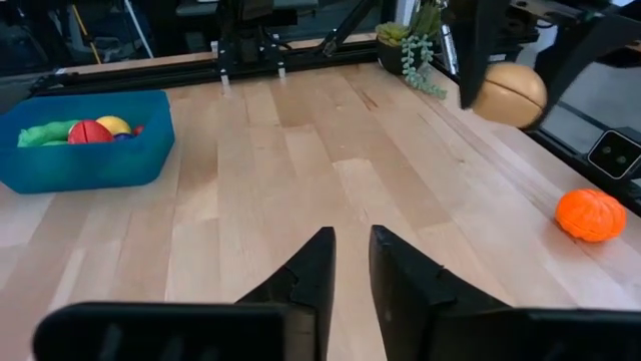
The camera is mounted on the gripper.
[request] How far are the pincers' tips from the blue tupperware at 56,168? Roughly is fine.
[reply] approx 393 mm
[request] sideways move needed to align with the orange ribbed toy pumpkin at 591,214? Roughly is fine.
[reply] Around 233 mm to the right.
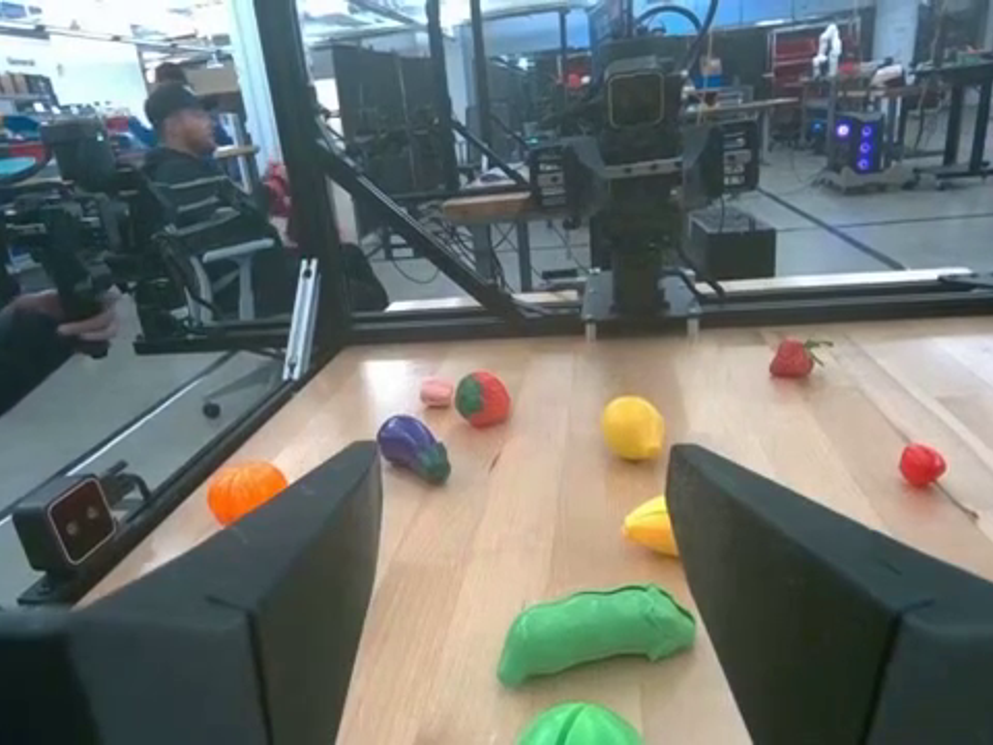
[request] How far are the pincers' tips from the yellow lemon at 629,421? Roughly is fine.
[reply] approx 375 mm
